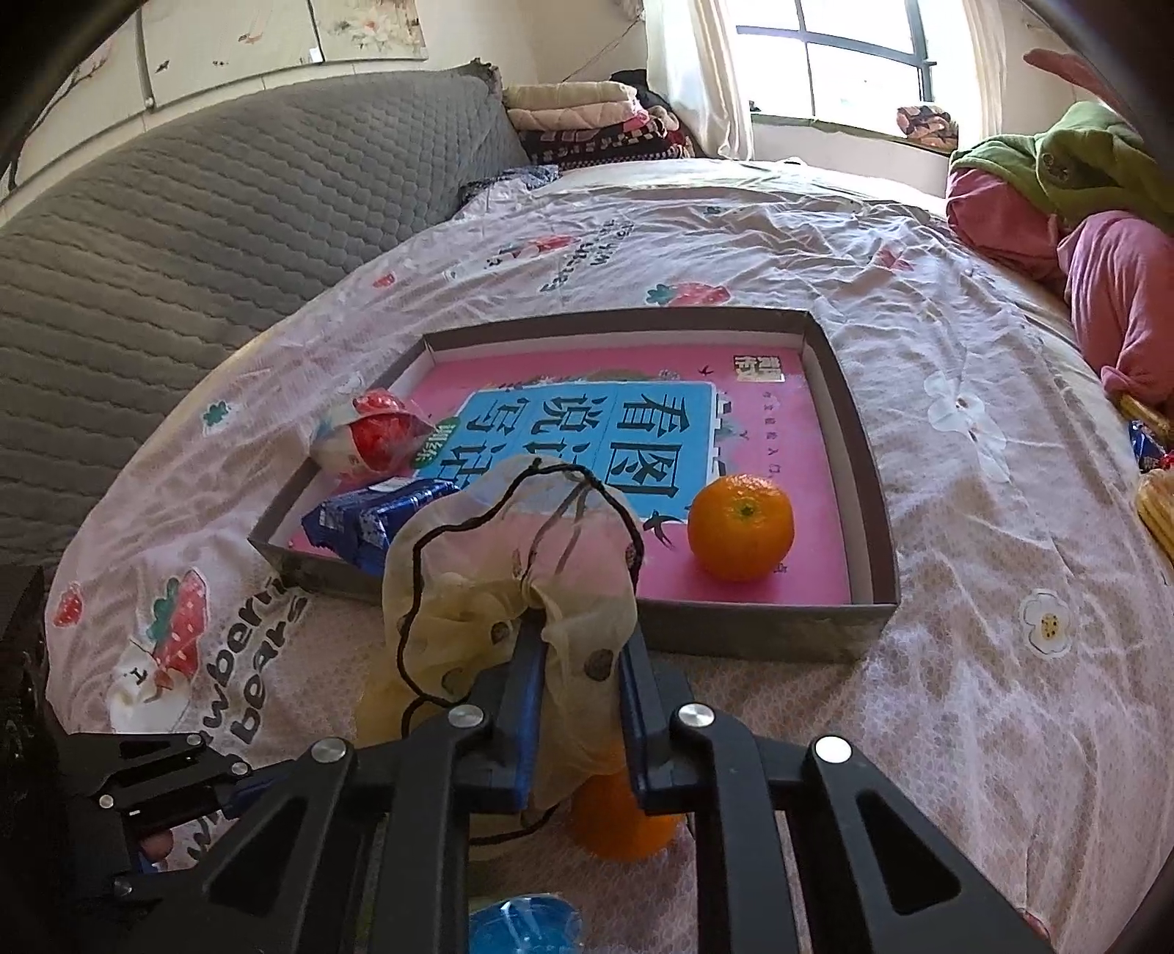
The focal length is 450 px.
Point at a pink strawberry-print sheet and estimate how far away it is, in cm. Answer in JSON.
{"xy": [918, 309], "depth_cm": 30.0}
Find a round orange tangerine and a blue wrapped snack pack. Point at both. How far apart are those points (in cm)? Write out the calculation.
Round orange tangerine: at (742, 525), depth ≈ 14.7 cm
Blue wrapped snack pack: at (367, 518), depth ≈ 16.8 cm
Difference in the image plane ≈ 14.1 cm
Depth difference = 16.8 - 14.7 = 2.1 cm
Total distance = √(difference in the image plane² + depth difference²) = √(14.1² + 2.1²) = 14.3 cm
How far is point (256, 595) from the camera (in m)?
0.204
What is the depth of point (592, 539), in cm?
11.2
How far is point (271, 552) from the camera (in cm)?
20.0
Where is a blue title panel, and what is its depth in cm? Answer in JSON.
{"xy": [588, 426], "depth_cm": 25.3}
